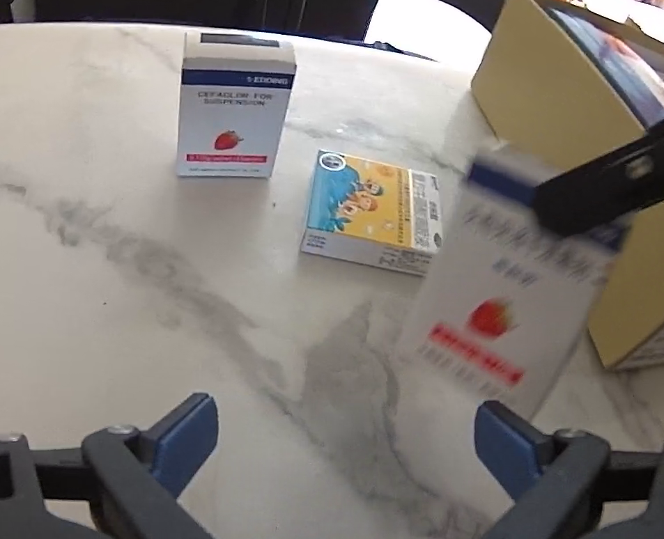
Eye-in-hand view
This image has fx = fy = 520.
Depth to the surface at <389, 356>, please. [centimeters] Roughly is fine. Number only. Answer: 26
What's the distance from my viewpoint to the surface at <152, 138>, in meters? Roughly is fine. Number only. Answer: 0.31
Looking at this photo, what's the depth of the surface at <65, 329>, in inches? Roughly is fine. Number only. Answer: 9
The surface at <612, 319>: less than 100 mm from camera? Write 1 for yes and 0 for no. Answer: 0
